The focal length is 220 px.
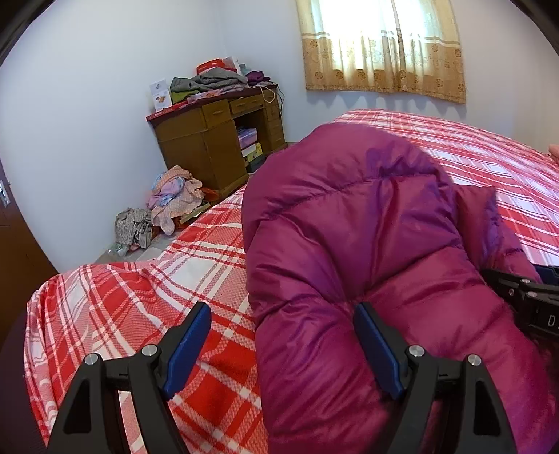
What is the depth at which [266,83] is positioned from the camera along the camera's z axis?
1929 millimetres

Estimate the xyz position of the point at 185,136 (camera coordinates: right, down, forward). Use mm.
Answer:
(-677, -663, 1441)

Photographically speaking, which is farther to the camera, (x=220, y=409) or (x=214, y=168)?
(x=214, y=168)

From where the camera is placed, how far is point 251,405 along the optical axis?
11.1 cm

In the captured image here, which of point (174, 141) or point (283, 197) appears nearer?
point (283, 197)

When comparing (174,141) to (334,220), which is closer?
(334,220)

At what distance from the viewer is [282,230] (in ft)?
0.472

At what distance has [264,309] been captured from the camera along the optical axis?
0.396 ft

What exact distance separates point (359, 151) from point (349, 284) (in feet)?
0.319

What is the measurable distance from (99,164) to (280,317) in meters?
1.703

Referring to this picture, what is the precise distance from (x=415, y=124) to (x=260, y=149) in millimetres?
1665

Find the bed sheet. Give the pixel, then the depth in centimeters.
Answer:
(134, 306), 18.2 centimeters

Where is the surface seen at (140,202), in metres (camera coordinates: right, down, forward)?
(-1.089, -0.210, 1.527)

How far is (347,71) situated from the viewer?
1.682 metres

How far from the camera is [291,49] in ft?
5.805

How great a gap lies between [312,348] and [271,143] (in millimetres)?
2259

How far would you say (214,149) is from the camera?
58.70 inches

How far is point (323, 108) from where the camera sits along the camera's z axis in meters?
2.053
